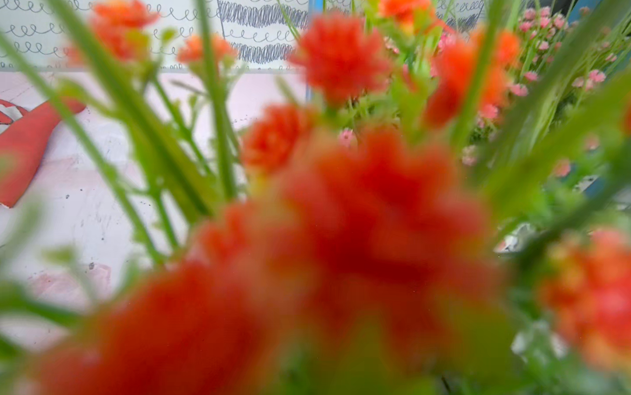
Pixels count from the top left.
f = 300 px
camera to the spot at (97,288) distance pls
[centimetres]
27.5

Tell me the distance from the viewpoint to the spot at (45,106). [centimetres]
35.8

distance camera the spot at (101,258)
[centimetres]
28.9

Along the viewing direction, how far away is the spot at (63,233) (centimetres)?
30.2

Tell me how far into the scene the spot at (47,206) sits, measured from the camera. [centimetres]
31.7

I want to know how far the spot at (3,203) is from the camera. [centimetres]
31.0

